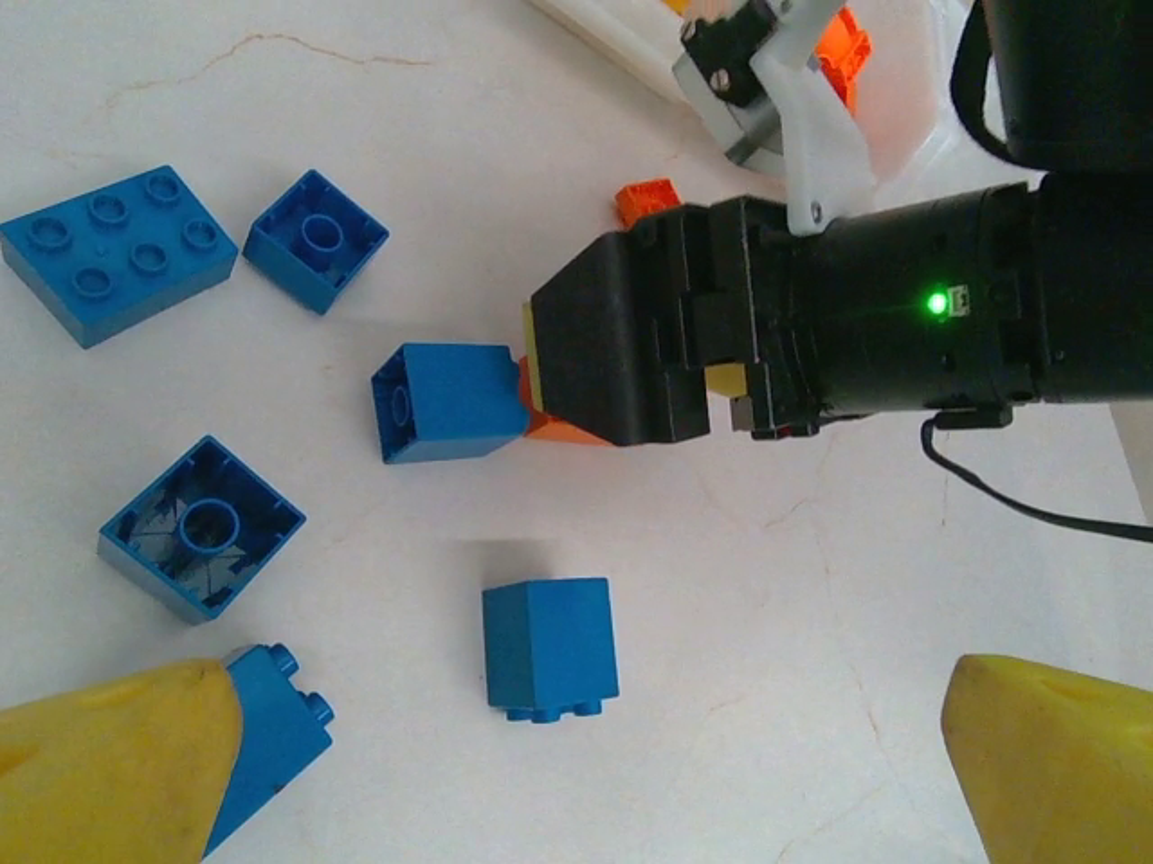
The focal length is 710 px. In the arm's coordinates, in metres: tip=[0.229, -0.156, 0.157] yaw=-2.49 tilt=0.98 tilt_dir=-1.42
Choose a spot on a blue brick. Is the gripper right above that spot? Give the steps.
Blue brick: pixel (110, 256)
Spot straight below the gripper: (333, 701)
Error right in the picture ≈ -0.072 m
Error up in the picture ≈ 0.114 m
Picture right, in the arm's axes = (cos(yaw), sin(yaw)) = (cos(-2.49), sin(-2.49)) = (-0.795, -0.606)
Picture up, in the arm's axes = (-sin(yaw), cos(yaw)) = (0.606, -0.795)
Move = error right · picture right + error up · picture up = -0.072 · (-0.795, -0.606) + 0.114 · (0.606, -0.795) = (0.126, -0.047) m
New position = tip + move = (0.229, -0.156) + (0.126, -0.047) = (0.355, -0.203) m
Distance to move = √(0.126² + (-0.047)²) = 0.134 m
Lined up (within 0.02 m)? 0.134 ≥ 0.02, so no
